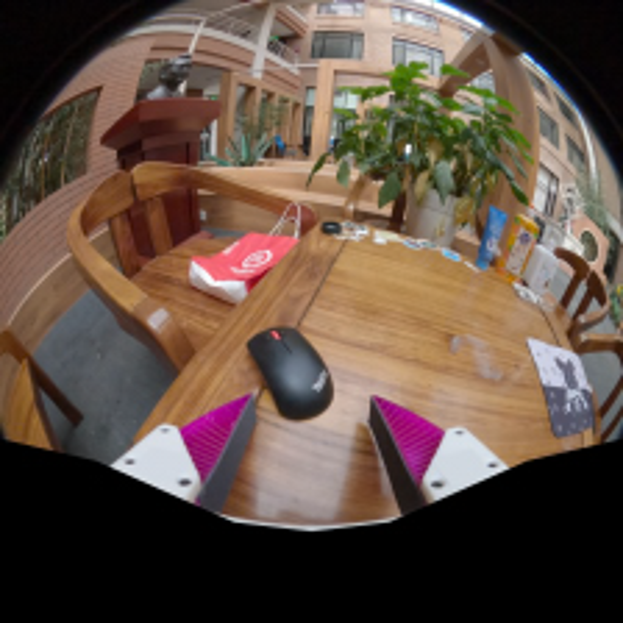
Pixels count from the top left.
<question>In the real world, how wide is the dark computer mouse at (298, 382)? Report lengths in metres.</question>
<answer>0.051 m</answer>
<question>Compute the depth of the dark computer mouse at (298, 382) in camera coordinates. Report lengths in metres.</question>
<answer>0.194 m</answer>
